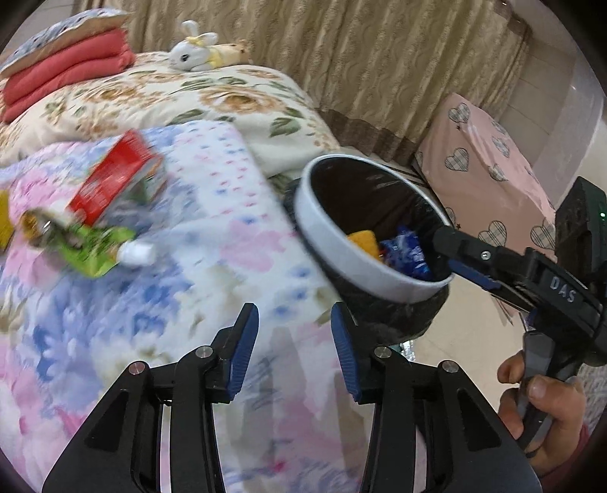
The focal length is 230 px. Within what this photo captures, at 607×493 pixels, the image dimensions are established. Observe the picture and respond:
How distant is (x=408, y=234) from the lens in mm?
278

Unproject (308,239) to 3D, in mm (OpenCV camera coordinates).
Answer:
(14, -8, 204)

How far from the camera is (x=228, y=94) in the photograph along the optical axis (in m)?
0.39

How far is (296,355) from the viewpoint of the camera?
143mm

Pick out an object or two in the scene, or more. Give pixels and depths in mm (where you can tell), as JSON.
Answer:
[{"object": "green wrapper", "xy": [90, 242], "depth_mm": 123}, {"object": "white toy rabbit", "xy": [193, 49]}, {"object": "white-rimmed bin", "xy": [364, 261], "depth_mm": 168}, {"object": "red box", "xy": [113, 178], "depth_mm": 131}, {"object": "pink heart-print cover", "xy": [489, 182]}]

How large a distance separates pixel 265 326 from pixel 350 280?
0.256 ft

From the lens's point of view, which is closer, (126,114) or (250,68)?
(126,114)

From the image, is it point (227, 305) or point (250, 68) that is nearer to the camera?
point (227, 305)

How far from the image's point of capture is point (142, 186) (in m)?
0.18

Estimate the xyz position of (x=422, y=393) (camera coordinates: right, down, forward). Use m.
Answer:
(0.046, 0.051, 0.062)

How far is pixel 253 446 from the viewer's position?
9.9 cm

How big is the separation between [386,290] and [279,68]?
150.4cm

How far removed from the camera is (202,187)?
0.745 feet

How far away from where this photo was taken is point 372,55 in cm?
106.9

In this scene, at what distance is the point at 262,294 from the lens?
0.547ft

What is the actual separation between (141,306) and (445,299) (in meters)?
0.27

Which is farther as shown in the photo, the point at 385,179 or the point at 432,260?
the point at 385,179

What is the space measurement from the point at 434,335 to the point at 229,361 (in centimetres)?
93.6
